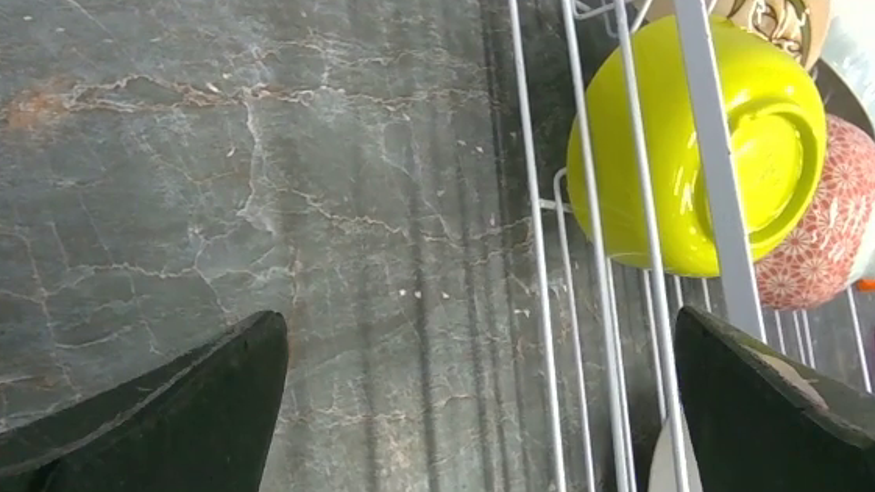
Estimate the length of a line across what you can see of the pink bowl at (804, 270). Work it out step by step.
Actual span ≈ 9.3 cm
Opposite edges: (788, 309), (871, 137)
Apparent span = √((871 − 788)² + (309 − 137)²) = 191 px
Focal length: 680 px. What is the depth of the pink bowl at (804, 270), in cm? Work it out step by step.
Depth = focal length × actual span ÷ apparent span = 680 × 9.3 ÷ 191 = 33.1 cm
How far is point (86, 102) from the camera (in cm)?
18.9
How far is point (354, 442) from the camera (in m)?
0.225
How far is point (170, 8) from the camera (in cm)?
21.2
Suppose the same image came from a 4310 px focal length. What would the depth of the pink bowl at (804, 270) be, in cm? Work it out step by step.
Depth = focal length × actual span ÷ apparent span = 4310 × 9.3 ÷ 191 = 209.9 cm
